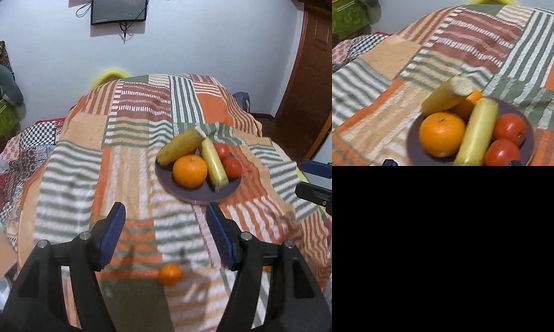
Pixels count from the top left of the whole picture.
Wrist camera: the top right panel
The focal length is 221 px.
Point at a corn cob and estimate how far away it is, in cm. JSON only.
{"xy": [442, 95], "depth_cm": 30.0}
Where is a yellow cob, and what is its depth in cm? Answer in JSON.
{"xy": [477, 137], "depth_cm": 28.8}
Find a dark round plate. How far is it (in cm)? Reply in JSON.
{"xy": [421, 164], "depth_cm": 30.3}
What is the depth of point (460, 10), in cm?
57.3
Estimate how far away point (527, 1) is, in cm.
112.7
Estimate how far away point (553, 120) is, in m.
0.354
